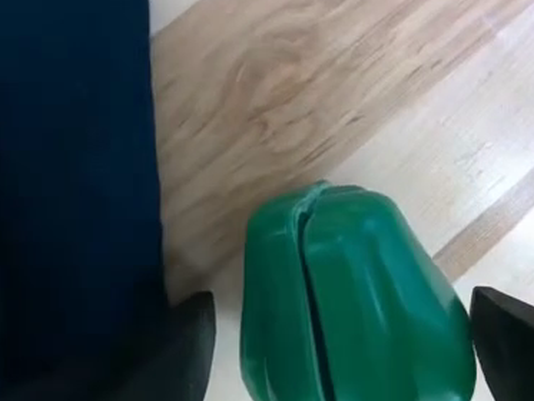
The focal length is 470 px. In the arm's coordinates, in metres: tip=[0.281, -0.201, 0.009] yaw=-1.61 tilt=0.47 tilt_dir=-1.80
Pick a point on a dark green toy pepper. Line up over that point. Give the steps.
Dark green toy pepper: at (354, 331)
Where the gripper would land: (340, 310)
Gap right in the image ≈ -0.007 m, ignoring height (the point only appears right of the landing spot because of the viewpoint)
Gap up in the image ≈ 0.008 m, ignoring height (the point only appears below the landing spot because of the viewpoint)
Image right, in the arm's axes = (cos(yaw), sin(yaw)) = (cos(-1.61), sin(-1.61)) = (-0.039, -0.999)
Image up, in the arm's axes = (-sin(yaw), cos(yaw)) = (0.999, -0.039)
Move = gap right · image right + gap up · image up = -0.007 · (-0.039, -0.999) + 0.008 · (0.999, -0.039) = (0.008, 0.007) m
New position = tip + move = (0.281, -0.201) + (0.008, 0.007) = (0.289, -0.194) m
Distance to move = √(0.008² + 0.007²) = 0.011 m
Lined up before moving (within 0.02 m)? 0.011 < 0.02, so yes
